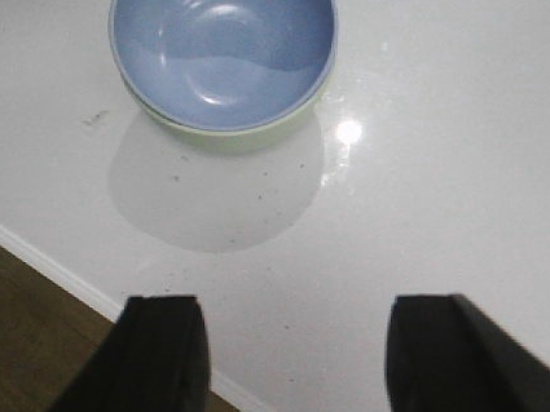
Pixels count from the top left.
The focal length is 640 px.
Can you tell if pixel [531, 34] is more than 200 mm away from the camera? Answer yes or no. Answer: yes
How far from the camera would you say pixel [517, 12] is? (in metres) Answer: Pixel [517, 12] sits about 0.473 m away.
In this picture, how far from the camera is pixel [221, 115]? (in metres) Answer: Maybe 0.412 m.
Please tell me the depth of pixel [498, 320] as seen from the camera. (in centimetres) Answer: 37.3 cm, roughly.
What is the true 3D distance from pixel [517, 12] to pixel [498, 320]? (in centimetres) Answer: About 24.1 cm.
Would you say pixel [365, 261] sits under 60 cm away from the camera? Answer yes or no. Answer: yes
